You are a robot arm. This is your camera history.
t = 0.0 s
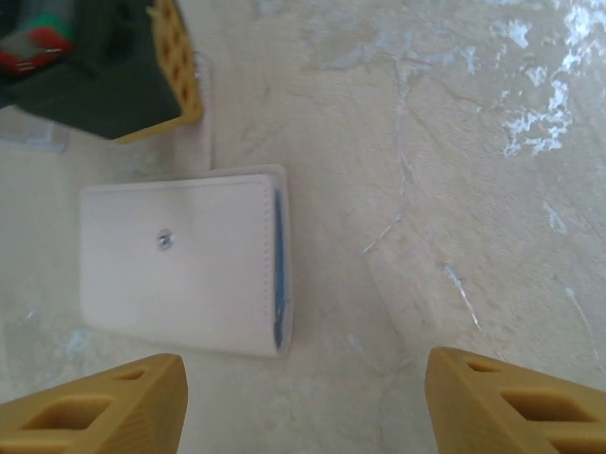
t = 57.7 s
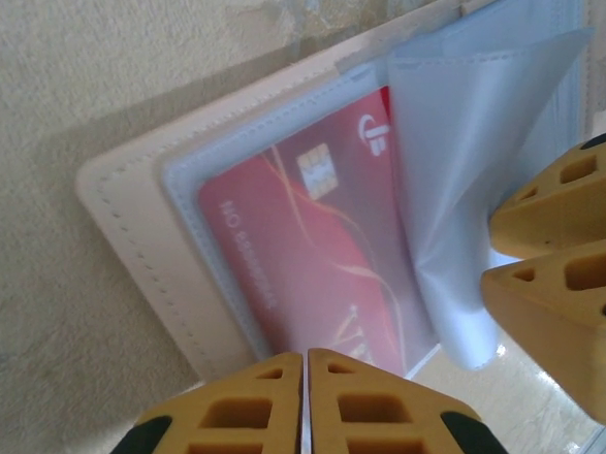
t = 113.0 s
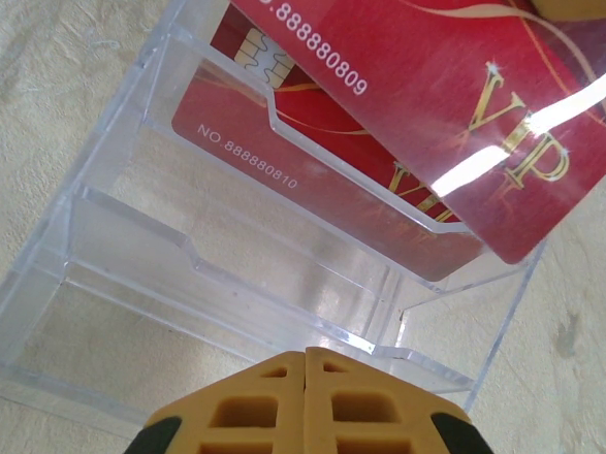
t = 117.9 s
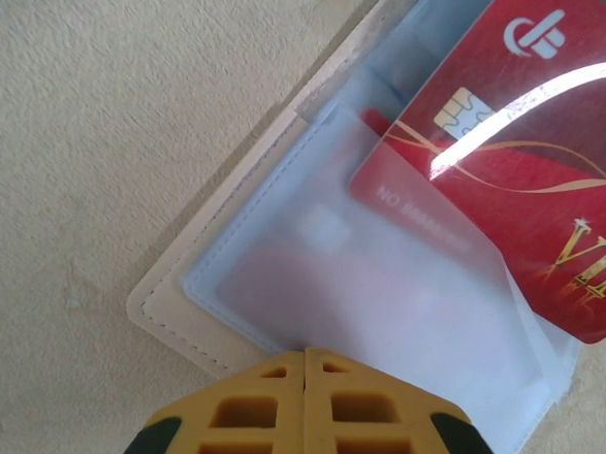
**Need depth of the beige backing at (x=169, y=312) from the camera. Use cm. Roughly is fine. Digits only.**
9

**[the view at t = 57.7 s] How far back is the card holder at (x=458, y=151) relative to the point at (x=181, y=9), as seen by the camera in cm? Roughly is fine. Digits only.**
2

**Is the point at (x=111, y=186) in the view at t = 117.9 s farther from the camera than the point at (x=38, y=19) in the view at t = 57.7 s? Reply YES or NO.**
YES

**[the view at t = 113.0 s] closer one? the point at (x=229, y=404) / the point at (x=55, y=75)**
point at (x=229, y=404)

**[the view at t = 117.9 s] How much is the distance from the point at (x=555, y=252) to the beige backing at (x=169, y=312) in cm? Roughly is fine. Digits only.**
9

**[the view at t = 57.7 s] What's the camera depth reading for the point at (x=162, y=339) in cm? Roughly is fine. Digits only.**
9

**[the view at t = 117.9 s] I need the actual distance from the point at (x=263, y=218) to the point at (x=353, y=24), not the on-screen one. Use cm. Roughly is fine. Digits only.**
5

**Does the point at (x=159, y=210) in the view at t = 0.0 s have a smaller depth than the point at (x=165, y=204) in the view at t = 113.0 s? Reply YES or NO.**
NO

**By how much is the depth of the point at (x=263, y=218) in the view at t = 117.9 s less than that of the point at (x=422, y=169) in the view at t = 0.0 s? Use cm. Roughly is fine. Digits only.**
6

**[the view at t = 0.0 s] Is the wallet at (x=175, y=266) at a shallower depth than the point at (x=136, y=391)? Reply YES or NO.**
NO

